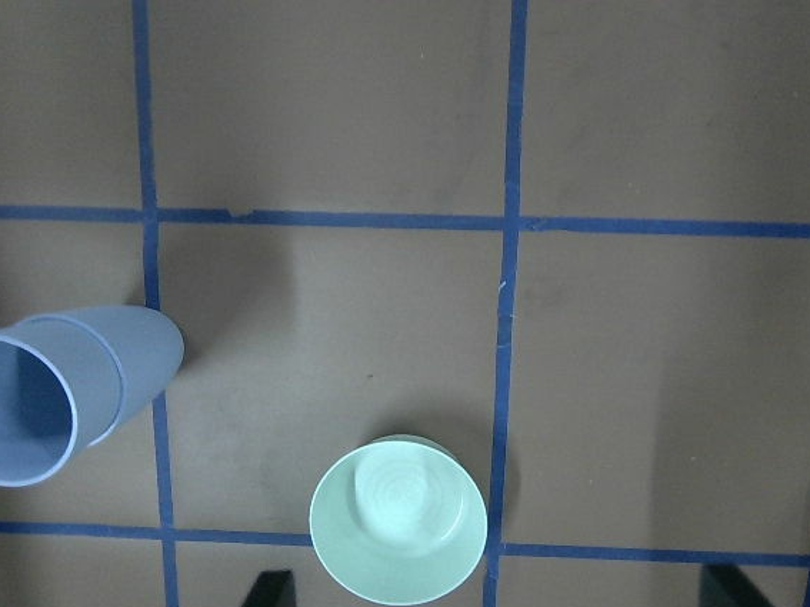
Question: What is the fingertip distance to the mint green bowl @ (399, 510)? A rough figure will do.
Answer: 33 cm.

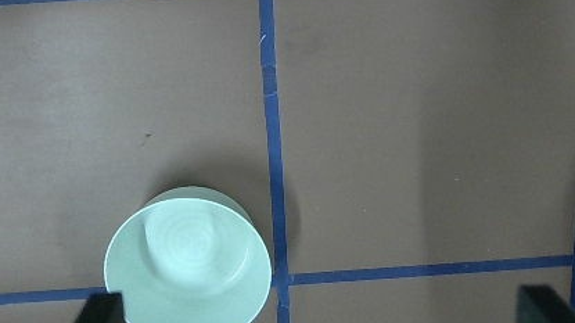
Question: What is the fingertip distance to the mint green bowl @ (187, 264)? A rough figure will do.
Answer: 36 cm.

